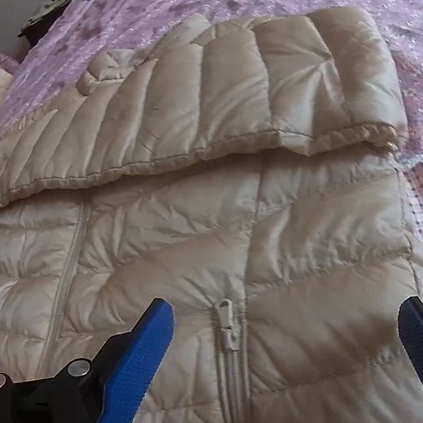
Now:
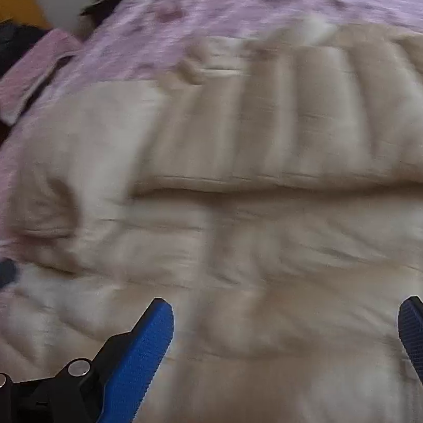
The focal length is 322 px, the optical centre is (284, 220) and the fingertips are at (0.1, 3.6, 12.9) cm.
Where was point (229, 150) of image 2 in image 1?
[91, 149]
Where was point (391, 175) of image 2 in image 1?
[215, 151]
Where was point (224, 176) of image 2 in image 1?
[86, 173]
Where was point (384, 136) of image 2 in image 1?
[216, 116]
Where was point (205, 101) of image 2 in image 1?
[83, 109]
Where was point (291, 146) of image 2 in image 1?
[136, 138]
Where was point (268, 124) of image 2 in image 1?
[122, 122]
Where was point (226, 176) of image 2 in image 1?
[86, 173]
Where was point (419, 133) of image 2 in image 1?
[248, 107]
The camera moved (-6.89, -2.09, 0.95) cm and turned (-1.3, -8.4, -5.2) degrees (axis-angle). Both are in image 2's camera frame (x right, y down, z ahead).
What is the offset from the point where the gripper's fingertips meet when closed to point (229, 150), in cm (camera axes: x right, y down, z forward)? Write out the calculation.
Same point in image 1: (91, 149)
Lens distortion: too large to triangulate
Estimated depth ~ 21.1 cm
Right of the camera ~ -3.7 cm
Down from the camera ~ -4.8 cm
From the fingertips = (right, down, depth) - fingertips = (-3.7, -4.8, 21.1) - (0.1, 3.6, 12.9) = (-3.8, -8.4, 8.2) cm
Between the fingers? no
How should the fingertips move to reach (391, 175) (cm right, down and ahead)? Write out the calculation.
Same point in image 1: (215, 151)
Lens distortion: small
With the camera's turn undone = (215, 151) rotated by (1.3, 8.4, 5.2) degrees = (270, 141)
Shift in x = 270 - 391 = -121 px
Pixels from centre = 270 - 284 = -14 px
Depth = (focal length * move right - pixels from centre * move ahead) / shift = (322 * (-6.89) - (-14) * 0.95) / (-121) = (-2218.58 - (-13.3)) / (-121) = -2205.28 / (-121) = 18.2 cm
Right of the camera ~ 6.4 cm
Down from the camera ~ -2.7 cm
From the fingertips = (right, down, depth) - fingertips = (6.4, -2.7, 18.2) - (0.1, 3.6, 12.9) = (6.3, -6.3, 5.3) cm
Between the fingers? no
